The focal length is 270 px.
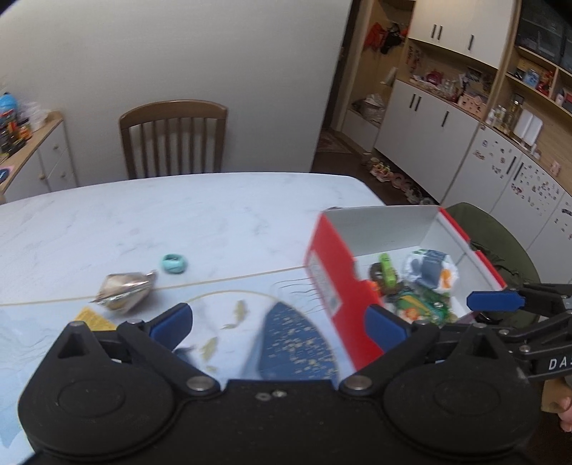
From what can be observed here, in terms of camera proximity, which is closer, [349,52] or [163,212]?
[163,212]

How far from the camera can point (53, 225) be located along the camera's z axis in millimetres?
388

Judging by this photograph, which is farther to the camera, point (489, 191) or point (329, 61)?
point (489, 191)

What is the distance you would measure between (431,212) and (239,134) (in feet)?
3.341

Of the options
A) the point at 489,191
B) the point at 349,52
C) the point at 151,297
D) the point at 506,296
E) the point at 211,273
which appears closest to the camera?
the point at 506,296

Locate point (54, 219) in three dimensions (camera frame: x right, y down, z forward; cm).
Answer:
(-46.7, -5.0, 40.0)

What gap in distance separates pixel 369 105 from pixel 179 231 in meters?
2.786

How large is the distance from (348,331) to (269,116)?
3.785 ft

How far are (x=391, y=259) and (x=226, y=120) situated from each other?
0.865m

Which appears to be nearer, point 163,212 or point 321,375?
point 321,375

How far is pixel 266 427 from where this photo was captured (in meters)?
0.044

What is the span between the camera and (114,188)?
0.497m

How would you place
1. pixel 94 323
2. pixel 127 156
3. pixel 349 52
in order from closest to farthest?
pixel 94 323 < pixel 127 156 < pixel 349 52

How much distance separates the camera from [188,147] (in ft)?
3.545

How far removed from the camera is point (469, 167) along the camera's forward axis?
5.215ft

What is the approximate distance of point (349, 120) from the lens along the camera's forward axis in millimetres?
2849

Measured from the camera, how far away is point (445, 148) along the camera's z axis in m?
1.763

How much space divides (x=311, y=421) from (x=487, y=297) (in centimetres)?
23.3

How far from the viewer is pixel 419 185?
2.117 m

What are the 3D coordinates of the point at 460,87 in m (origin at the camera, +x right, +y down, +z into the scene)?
(1.615, -1.410, 1.677)

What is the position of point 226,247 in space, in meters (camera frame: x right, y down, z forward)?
(-0.090, 0.006, 0.435)

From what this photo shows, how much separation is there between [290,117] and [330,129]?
6.866ft

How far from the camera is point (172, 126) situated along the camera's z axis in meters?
0.988
